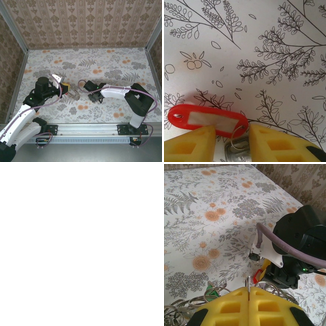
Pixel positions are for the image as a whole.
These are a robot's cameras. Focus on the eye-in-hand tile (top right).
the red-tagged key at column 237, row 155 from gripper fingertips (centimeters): 2
